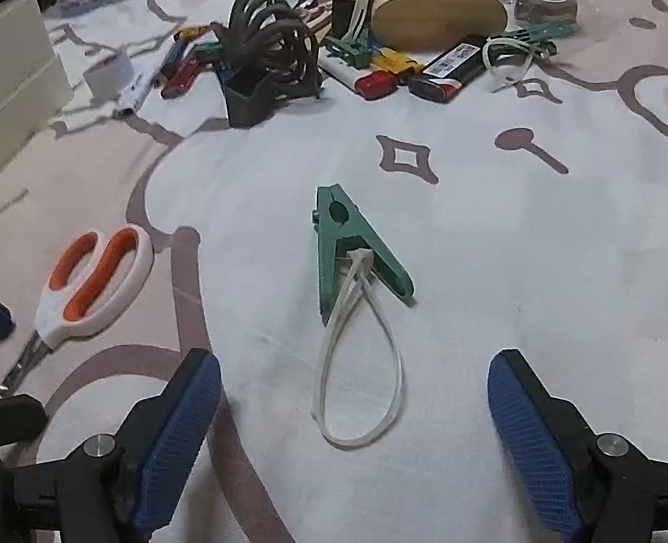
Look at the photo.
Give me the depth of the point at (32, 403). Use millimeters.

about 128 millimeters

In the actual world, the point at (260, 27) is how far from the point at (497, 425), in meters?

about 0.217 meters

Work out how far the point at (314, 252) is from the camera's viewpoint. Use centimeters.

about 16.1 centimeters

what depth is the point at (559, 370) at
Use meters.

about 0.117 meters

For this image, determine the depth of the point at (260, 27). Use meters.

about 0.212 meters

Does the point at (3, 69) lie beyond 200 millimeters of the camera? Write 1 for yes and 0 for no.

1

